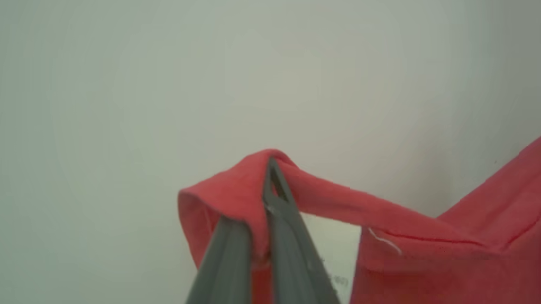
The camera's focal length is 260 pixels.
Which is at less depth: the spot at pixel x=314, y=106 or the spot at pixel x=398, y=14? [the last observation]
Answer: the spot at pixel x=314, y=106
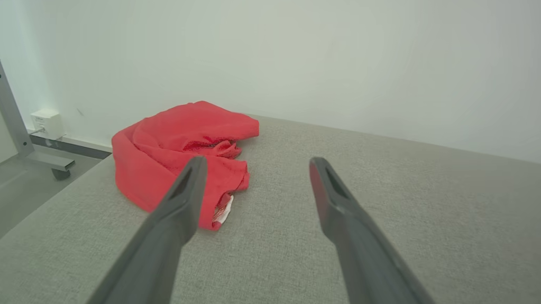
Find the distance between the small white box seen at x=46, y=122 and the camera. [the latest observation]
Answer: 80.6 cm
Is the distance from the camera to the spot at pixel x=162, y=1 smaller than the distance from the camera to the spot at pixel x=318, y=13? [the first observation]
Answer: yes
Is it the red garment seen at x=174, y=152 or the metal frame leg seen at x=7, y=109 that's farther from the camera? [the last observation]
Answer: the metal frame leg
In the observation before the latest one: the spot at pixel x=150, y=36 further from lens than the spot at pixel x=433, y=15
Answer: no
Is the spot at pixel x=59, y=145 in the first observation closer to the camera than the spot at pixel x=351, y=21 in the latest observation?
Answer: yes
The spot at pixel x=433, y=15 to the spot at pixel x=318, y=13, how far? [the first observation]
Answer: 27.5 cm
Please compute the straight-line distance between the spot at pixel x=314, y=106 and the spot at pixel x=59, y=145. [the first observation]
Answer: 22.2 cm
